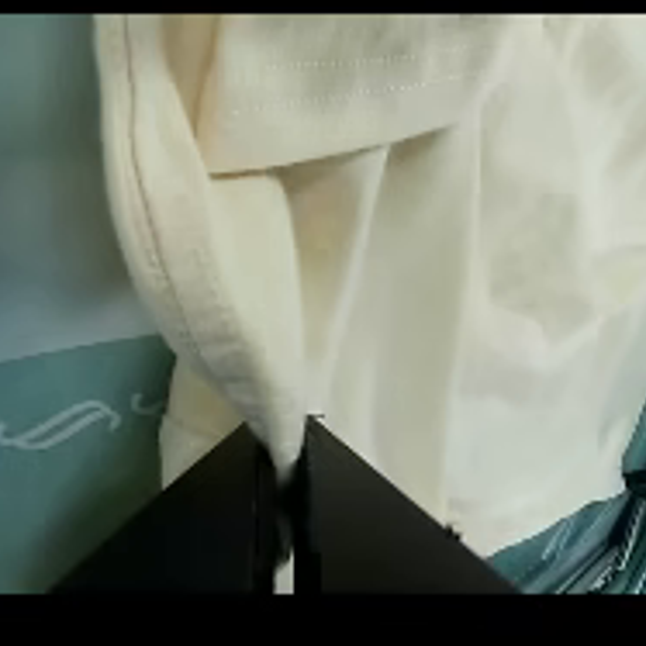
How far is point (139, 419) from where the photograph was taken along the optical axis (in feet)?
0.663

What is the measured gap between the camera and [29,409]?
0.568 feet

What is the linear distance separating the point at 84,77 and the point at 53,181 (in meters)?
0.020

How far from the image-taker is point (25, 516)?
18.5cm

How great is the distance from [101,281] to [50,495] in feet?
0.174

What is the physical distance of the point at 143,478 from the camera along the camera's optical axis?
21.2 centimetres

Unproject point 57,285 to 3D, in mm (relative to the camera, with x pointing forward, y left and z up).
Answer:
(165, 53, 8)

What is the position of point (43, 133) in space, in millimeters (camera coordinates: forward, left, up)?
(148, 51, 34)

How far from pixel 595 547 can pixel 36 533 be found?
673 millimetres

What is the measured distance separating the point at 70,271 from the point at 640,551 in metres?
0.838

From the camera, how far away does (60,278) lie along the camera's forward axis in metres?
0.165

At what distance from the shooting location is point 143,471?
21.0 centimetres

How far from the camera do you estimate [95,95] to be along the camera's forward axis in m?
0.152

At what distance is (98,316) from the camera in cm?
17.7

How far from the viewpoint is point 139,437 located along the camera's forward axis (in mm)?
205

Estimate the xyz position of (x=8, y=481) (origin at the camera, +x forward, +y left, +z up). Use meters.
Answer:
(0.177, 0.068, -0.034)
